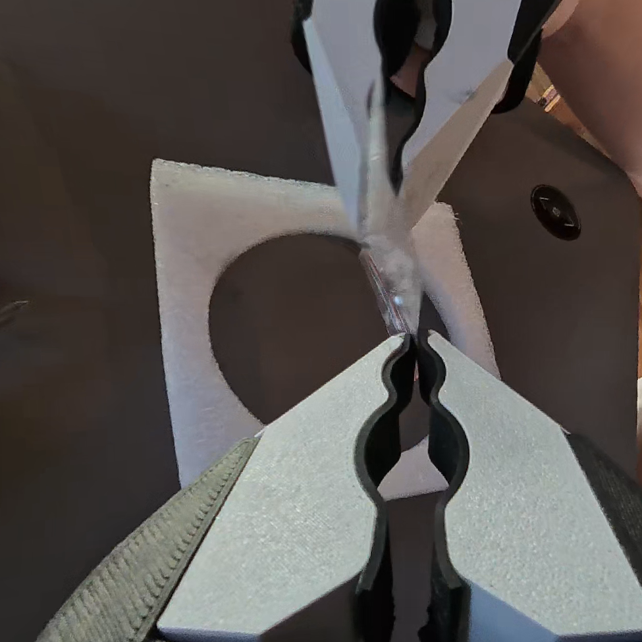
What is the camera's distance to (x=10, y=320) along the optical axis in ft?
0.533

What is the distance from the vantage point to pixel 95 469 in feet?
0.500

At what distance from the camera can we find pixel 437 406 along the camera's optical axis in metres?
0.100

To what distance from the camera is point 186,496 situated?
8.7 cm

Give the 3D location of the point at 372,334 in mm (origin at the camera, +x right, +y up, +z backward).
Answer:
(21, -7, -201)

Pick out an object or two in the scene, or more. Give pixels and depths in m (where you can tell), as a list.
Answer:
- dark table [76, 95]: 0.206 m
- small clear plastic bag [390, 276]

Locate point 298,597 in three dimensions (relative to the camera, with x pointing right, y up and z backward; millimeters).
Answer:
(-2, -36, -66)

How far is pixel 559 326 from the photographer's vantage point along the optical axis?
0.789ft

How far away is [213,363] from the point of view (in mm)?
165

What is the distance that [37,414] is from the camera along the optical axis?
15.5 centimetres

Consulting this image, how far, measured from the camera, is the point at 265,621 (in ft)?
0.210
